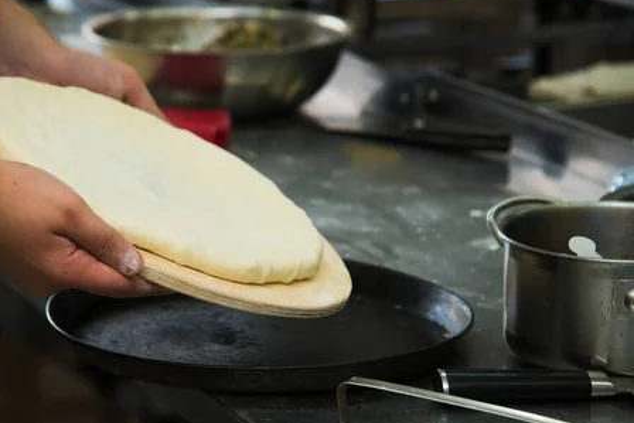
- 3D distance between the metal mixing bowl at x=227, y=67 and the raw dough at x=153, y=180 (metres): 0.63
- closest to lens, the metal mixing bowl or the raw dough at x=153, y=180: raw dough
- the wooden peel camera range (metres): 1.53
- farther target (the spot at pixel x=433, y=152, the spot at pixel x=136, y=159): spot at pixel x=433, y=152
